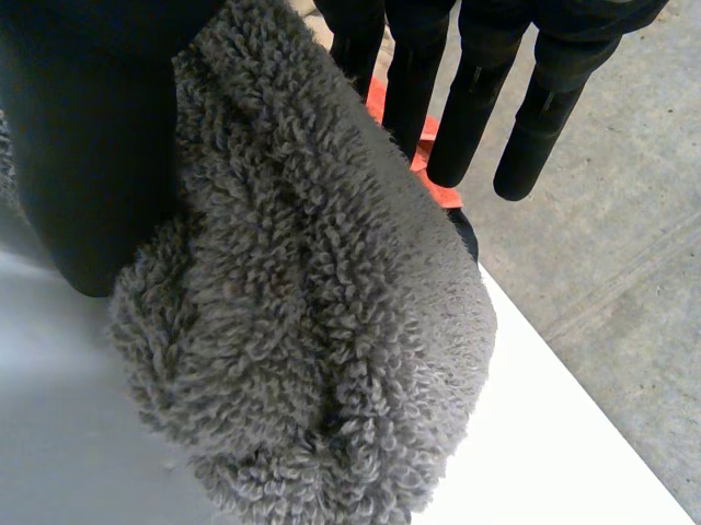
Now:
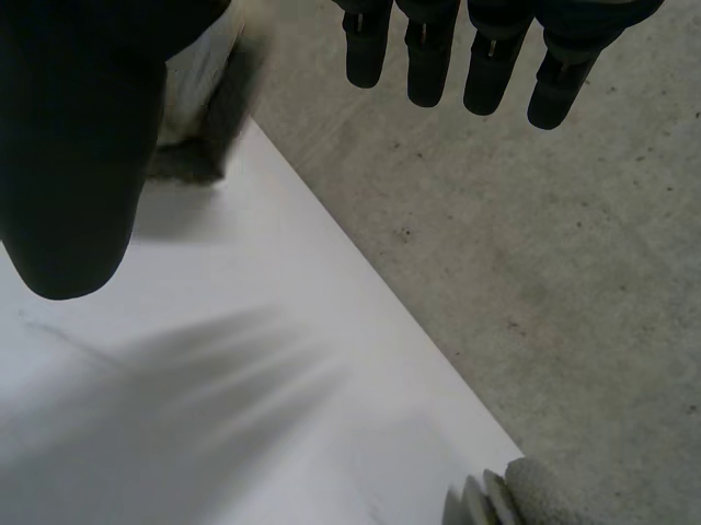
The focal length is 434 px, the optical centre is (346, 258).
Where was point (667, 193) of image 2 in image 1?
out of view
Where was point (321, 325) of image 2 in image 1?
out of view
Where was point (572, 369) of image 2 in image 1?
out of view
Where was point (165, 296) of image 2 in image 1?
out of view
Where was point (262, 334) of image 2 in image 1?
out of view
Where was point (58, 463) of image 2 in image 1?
out of view
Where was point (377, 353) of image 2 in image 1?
out of view
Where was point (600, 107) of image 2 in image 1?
out of view
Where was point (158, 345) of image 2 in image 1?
out of view
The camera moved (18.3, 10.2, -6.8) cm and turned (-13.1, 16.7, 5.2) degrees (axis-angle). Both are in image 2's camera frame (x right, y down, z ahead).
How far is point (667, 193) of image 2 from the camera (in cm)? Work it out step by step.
Same point in image 1: out of view, so can't triangulate
Estimated depth: about 54.0 cm
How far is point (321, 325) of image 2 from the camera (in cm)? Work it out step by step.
Same point in image 1: out of view, so can't triangulate
Estimated depth: about 40.4 cm
